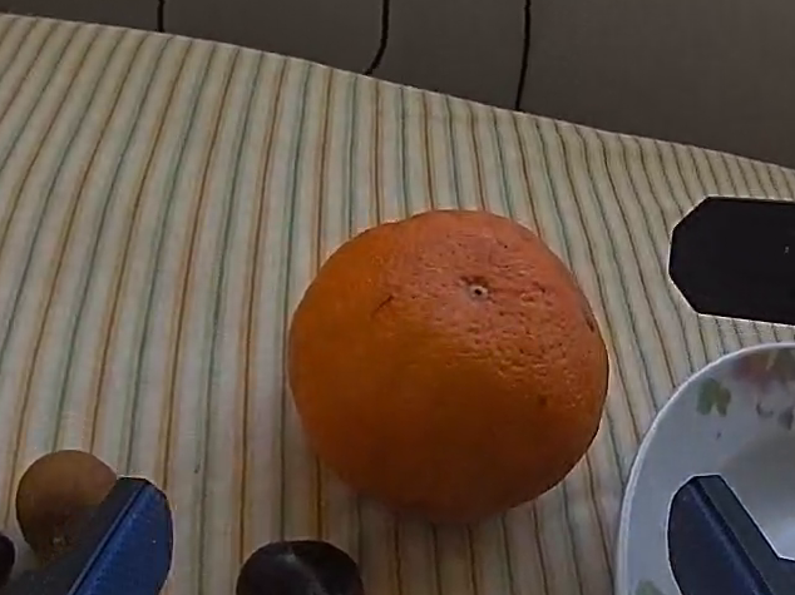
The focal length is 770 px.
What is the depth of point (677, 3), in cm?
43.7
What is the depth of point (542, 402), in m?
0.15
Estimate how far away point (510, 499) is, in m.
0.16
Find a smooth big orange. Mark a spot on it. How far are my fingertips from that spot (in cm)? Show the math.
Where the fingertips would meet: at (422, 476), depth ≈ 13.1 cm
Smooth big orange: at (448, 366), depth ≈ 14.8 cm
Ahead = object depth − fingertip depth = 14.8 − 13.1 = 1.7 cm
Right of the fingertips ≈ 0.5 cm
Down from the fingertips ≈ -1.7 cm
Distance = √(ahead² + right² + down²) = √(1.7² + 0.5² + (-1.7)²) = 2.5 cm
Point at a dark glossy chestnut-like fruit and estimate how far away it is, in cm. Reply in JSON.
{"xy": [295, 586], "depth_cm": 14.3}
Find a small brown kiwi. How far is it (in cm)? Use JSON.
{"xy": [64, 485], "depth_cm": 13.9}
